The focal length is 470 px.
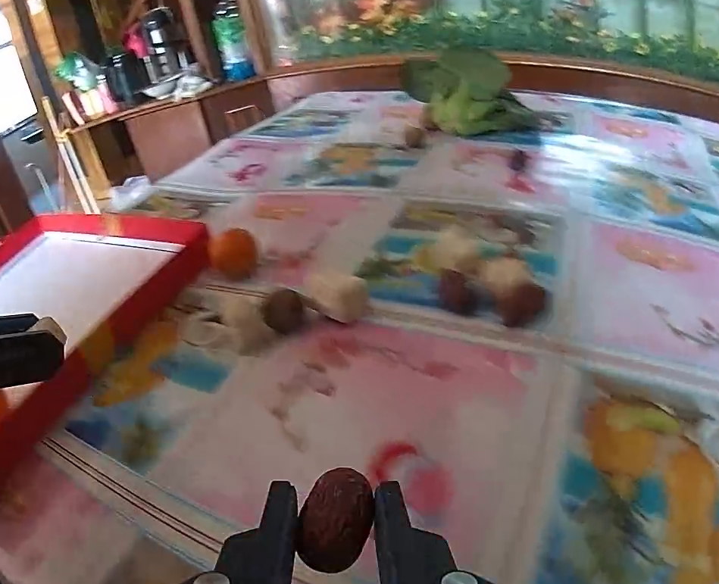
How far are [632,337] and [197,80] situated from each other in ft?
5.27

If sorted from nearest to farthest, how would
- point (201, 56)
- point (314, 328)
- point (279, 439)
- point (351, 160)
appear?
point (279, 439) → point (314, 328) → point (351, 160) → point (201, 56)

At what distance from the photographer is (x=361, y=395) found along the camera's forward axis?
20.6cm

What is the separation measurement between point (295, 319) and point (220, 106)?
147.0 cm

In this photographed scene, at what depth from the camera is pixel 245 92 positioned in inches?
58.29

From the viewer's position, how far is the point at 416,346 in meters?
0.23

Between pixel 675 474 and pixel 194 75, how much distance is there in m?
1.73

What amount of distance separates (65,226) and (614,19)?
1.39 meters

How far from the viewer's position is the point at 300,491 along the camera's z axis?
16.8 centimetres

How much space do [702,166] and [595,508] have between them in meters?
0.45

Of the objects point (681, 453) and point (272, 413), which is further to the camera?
point (272, 413)

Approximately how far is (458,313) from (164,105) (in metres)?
1.59

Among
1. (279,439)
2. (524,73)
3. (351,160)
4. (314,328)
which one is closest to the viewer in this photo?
(279,439)

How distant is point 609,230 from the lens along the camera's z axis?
0.977 feet

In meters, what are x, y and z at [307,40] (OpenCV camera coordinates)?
(-0.158, -0.860, 1.412)

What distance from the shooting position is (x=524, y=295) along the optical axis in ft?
0.75

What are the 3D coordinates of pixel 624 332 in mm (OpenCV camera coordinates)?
(139, 16, 216)

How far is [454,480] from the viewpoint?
163mm

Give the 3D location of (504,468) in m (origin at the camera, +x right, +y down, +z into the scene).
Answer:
(0.057, 0.066, 0.164)

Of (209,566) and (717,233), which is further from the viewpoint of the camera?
(717,233)

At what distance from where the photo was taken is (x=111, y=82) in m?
1.51

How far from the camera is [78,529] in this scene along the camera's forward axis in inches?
6.24

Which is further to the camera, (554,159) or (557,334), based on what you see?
(554,159)
